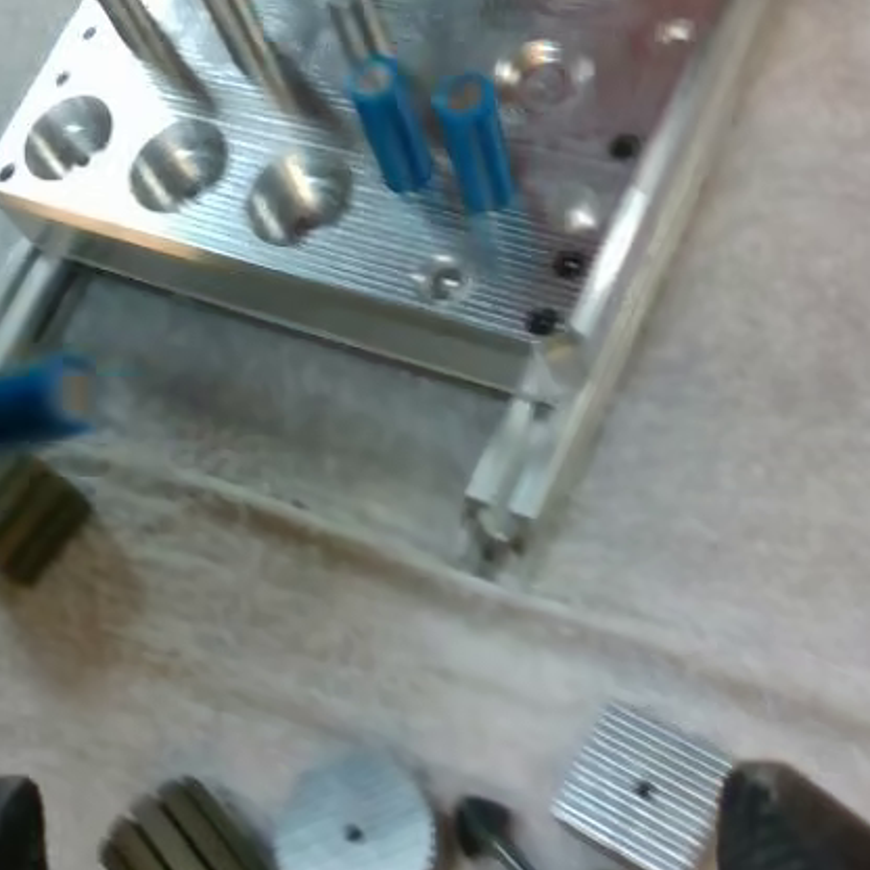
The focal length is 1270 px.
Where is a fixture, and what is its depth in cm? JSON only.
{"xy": [318, 224], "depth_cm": 44.4}
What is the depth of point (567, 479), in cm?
43.5
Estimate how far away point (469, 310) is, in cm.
41.0
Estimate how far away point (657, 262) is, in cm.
44.5
